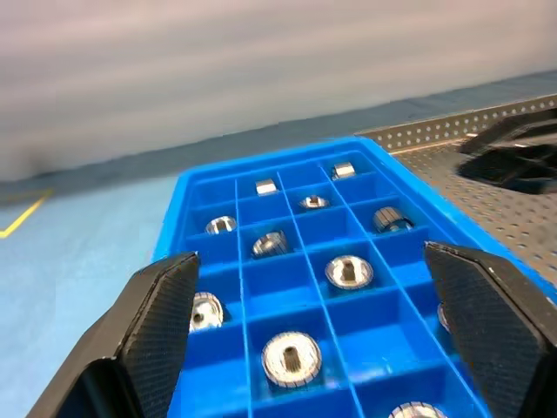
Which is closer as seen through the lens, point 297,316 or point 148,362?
point 148,362

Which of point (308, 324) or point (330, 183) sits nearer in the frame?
point (308, 324)

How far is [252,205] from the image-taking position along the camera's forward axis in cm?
33.8

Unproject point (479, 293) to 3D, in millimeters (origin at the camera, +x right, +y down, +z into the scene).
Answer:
(45, 18, 77)

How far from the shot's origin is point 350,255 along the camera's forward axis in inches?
10.41

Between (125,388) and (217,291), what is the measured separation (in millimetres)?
201

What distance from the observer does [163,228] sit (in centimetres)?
28.0

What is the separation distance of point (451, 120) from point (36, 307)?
1.778 ft

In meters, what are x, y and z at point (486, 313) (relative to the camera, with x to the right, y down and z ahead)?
(0.045, 0.022, 0.074)

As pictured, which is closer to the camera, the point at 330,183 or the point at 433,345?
the point at 433,345

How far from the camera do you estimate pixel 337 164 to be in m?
0.390

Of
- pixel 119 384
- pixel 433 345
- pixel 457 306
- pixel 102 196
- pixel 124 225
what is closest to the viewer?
pixel 119 384

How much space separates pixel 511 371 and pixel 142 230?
393 mm

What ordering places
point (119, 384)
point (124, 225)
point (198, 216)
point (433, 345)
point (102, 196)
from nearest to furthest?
point (119, 384)
point (433, 345)
point (198, 216)
point (124, 225)
point (102, 196)

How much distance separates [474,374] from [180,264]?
7.6 cm

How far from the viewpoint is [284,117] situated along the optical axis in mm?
660

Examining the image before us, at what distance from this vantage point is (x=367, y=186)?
0.359 metres

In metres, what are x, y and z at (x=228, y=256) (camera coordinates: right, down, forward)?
(-0.044, 0.040, 0.303)

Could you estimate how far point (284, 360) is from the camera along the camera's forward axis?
7.61 inches

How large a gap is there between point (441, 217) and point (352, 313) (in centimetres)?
9.5

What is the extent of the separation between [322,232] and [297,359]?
0.141m

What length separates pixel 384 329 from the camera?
0.229 metres

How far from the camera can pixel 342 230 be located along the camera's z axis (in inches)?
12.42
